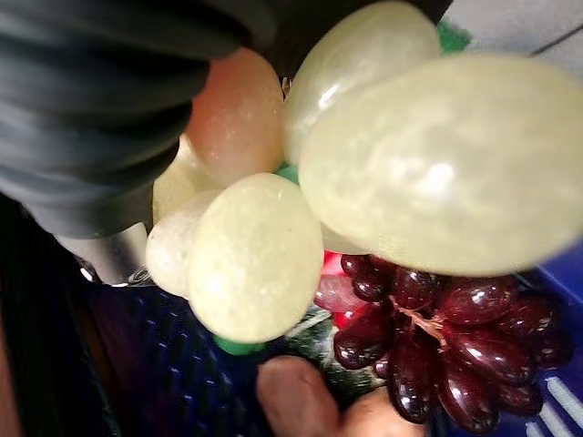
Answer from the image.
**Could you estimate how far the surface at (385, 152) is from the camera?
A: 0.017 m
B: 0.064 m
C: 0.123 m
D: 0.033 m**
B: 0.064 m

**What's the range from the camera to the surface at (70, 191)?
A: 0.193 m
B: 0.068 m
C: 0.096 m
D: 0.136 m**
B: 0.068 m

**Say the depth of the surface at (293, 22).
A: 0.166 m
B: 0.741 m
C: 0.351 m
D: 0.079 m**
D: 0.079 m

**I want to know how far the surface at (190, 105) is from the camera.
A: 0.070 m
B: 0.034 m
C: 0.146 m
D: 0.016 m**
A: 0.070 m

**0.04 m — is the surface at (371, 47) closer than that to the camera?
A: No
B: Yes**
A: No

